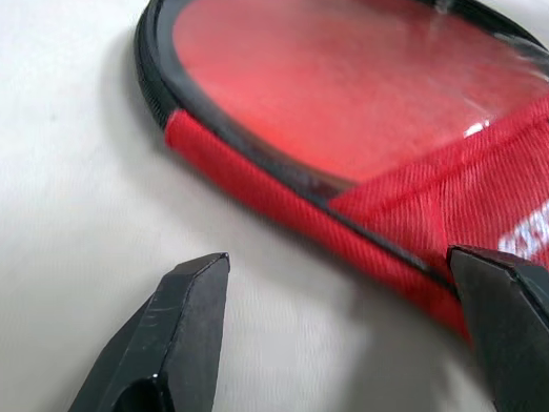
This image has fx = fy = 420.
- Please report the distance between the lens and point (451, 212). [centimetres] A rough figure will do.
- ~11 centimetres.
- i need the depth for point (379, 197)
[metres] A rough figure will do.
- ~0.11 metres.
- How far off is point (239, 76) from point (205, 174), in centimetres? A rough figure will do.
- ~5 centimetres.
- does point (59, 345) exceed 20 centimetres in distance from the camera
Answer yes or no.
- No.
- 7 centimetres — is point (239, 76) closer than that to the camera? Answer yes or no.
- No.
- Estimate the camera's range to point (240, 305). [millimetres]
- ~101 millimetres.
